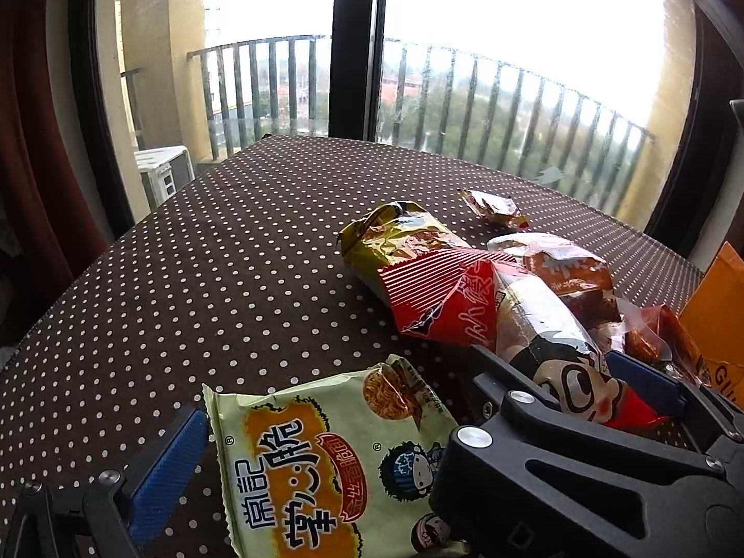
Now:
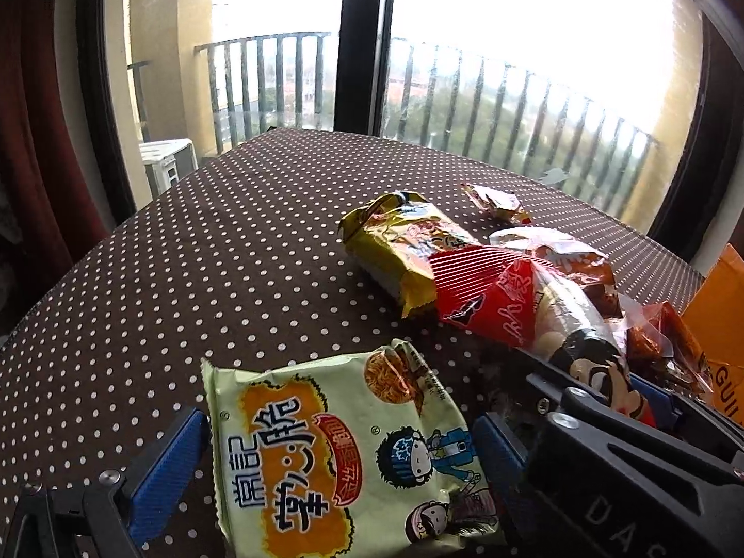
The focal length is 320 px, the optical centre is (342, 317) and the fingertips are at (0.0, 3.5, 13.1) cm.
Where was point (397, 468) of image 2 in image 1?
[400, 482]
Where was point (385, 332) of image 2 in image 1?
[385, 346]
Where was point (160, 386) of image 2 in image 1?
[165, 405]
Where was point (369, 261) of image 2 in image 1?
[367, 274]
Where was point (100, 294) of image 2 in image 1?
[101, 311]
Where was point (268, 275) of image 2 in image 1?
[267, 290]
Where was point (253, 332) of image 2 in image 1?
[254, 350]
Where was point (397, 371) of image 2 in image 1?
[395, 387]
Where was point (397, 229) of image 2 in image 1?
[395, 241]
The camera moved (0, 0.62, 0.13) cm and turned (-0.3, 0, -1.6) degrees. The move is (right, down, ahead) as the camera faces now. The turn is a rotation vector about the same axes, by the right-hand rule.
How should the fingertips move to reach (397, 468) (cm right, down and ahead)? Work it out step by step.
In image 1: (400, 482)
Lens distortion: too large to triangulate
Depth by eye ≈ 9.2 cm
Right of the camera ≈ 1.7 cm
Down from the camera ≈ 4.8 cm
From the fingertips = (right, down, depth) − fingertips = (1.7, 4.8, 9.2) − (0.0, 3.5, 13.1) = (1.7, 1.3, -3.9) cm
Would closing now pinch that exact spot? maybe
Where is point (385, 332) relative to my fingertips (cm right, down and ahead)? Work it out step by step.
In image 1: (385, 346)
Lens distortion: small
With the camera's turn undone = (385, 346) rotated by (0.3, 0, 1.6) degrees = (384, 346)
Parallax in y = 346 − 332 = 14 px
Pixels from centre = 346 − 317 = 29 px
Depth = (focal length × move down − pixels from centre × move ahead) ÷ parallax = (320 × 0.62 − 29 × 0.13) ÷ 14 = (198.4 − 3.77) ÷ 14 = 194.63 ÷ 14 = 13.9 cm
Right of the camera = (x − centre x) × depth ÷ focal length = (385 − 342) × 13.9 ÷ 320 = 1.9 cm
Down from the camera = (y − centre y) × depth ÷ focal length = (332 − 317) × 13.9 ÷ 320 = 0.7 cm
From the fingertips = (right, down, depth) − fingertips = (1.9, 0.7, 13.9) − (0.0, 3.5, 13.1) = (1.9, -2.8, 0.8) cm
Would closing now pinch that exact spot? no
